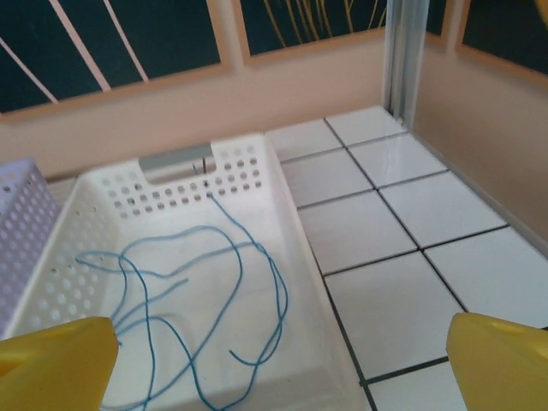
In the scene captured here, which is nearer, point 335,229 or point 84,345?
point 84,345

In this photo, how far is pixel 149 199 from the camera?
386mm

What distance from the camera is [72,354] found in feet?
0.251

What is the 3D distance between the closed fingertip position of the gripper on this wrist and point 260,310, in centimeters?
21.0

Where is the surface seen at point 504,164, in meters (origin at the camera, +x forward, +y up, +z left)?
(0.383, 0.051, -0.264)

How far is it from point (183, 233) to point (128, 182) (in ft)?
0.266

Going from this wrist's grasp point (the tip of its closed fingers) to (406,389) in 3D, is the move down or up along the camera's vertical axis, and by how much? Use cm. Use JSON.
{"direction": "down", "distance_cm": 9.1}

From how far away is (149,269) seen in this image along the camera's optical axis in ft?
1.144

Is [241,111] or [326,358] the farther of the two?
[241,111]

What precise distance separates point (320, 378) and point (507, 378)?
19.6 cm

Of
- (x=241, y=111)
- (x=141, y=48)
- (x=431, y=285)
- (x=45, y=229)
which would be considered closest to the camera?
(x=431, y=285)

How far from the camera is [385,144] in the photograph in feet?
1.524

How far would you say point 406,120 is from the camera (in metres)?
0.551

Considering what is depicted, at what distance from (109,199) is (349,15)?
0.407 m

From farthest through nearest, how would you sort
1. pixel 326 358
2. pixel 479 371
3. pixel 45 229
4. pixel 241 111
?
pixel 241 111 > pixel 45 229 > pixel 326 358 > pixel 479 371

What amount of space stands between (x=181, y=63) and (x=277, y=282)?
339 millimetres

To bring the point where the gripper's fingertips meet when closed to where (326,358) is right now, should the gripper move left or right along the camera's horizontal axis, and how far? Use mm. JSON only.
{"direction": "right", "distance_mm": 38}

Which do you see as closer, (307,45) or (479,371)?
(479,371)

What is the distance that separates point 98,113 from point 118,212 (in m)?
0.187

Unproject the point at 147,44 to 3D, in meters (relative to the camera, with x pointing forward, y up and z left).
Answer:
(0.444, 0.218, 0.167)

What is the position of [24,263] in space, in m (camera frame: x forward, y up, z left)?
(0.344, -0.056, 0.256)

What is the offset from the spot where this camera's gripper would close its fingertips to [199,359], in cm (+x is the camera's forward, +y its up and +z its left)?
(17.7, -8.6, 6.2)

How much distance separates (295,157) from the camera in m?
0.470

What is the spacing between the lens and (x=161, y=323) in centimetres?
30.0

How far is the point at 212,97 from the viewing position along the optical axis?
1.660 feet

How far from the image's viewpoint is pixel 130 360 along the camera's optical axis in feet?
0.910

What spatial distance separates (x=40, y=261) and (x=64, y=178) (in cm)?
31.4
